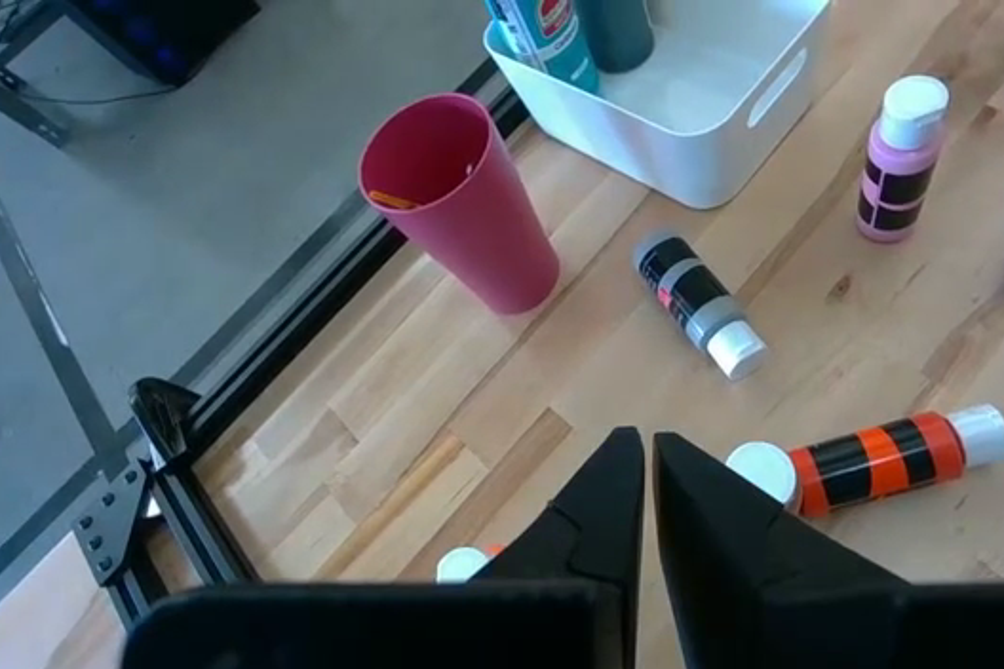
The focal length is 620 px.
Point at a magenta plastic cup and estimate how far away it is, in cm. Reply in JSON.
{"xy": [463, 200], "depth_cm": 30.4}
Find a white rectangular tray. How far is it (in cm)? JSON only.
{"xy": [683, 99], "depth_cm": 44.5}
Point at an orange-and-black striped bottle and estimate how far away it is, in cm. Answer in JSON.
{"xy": [885, 458], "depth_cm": 28.3}
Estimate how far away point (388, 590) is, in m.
0.04
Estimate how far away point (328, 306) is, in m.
0.45
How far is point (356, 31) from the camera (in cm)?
206.6
